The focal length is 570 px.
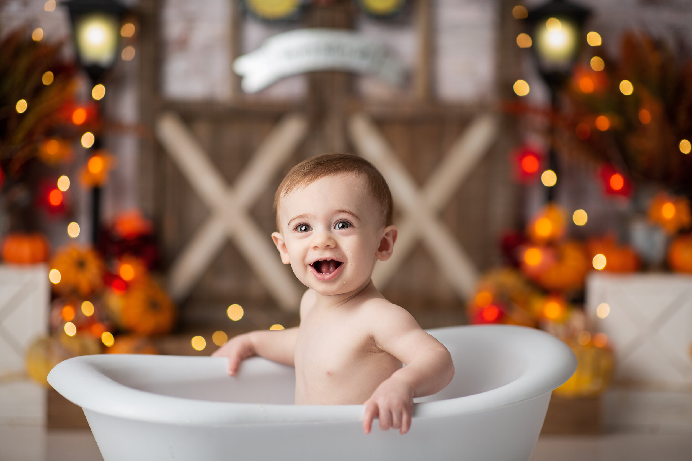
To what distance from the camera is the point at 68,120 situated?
103 inches

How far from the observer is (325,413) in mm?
775

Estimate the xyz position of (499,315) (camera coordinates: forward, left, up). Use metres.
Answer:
(2.33, -0.63, -0.35)

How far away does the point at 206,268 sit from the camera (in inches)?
114

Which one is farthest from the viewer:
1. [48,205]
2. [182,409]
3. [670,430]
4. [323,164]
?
[48,205]

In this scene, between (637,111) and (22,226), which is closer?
(637,111)

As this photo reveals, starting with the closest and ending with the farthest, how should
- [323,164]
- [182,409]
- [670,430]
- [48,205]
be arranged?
1. [182,409]
2. [323,164]
3. [670,430]
4. [48,205]

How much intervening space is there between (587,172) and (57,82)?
2557mm

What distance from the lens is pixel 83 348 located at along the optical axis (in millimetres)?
2223

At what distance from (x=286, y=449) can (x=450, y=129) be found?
7.61 feet

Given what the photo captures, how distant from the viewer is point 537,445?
6.70 ft

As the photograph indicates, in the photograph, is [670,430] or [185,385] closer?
[185,385]

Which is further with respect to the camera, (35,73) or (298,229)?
(35,73)

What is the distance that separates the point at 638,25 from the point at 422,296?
174 centimetres

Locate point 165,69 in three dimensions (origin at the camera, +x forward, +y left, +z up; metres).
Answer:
(2.87, 0.91, 0.81)

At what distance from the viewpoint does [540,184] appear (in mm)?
2891

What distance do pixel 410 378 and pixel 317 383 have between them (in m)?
0.27

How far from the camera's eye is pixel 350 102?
2834mm

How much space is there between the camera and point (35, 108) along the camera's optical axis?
7.86 ft

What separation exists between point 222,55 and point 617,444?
2457 mm

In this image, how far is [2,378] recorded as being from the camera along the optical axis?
233 centimetres

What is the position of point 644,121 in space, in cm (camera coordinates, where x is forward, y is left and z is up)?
(230, -121, 44)

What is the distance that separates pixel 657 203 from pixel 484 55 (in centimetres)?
109
